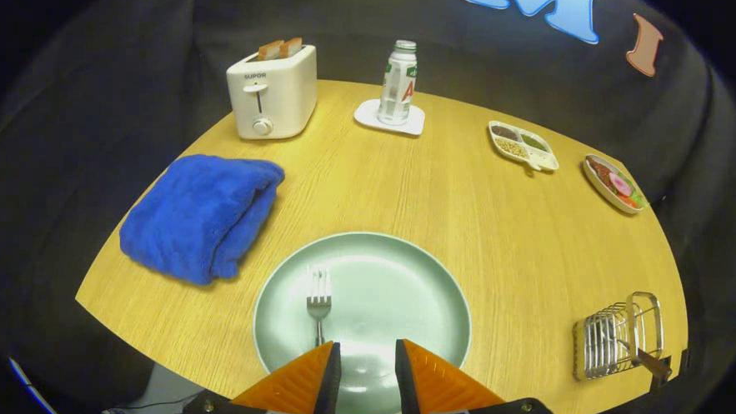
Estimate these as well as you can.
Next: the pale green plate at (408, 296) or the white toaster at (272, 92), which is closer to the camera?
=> pale green plate
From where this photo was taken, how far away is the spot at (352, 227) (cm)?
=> 30.9
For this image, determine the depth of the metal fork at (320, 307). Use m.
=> 0.224
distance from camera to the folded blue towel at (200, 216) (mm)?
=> 221
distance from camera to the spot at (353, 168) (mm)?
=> 394
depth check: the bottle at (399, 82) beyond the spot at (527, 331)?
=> Yes.
